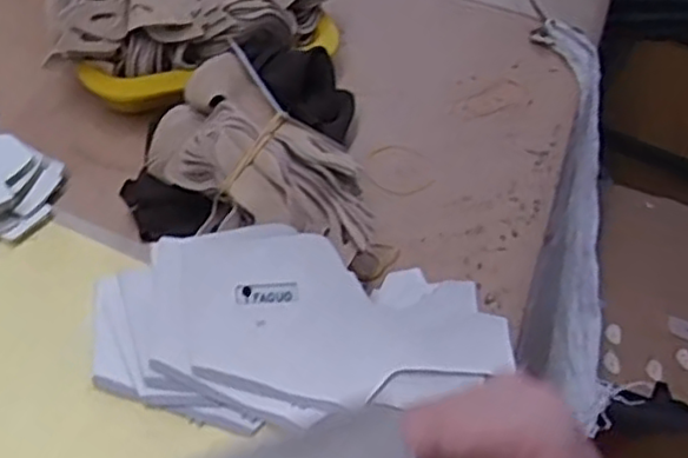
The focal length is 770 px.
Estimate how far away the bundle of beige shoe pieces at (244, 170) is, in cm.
46.3
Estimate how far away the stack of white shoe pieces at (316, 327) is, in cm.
43.3
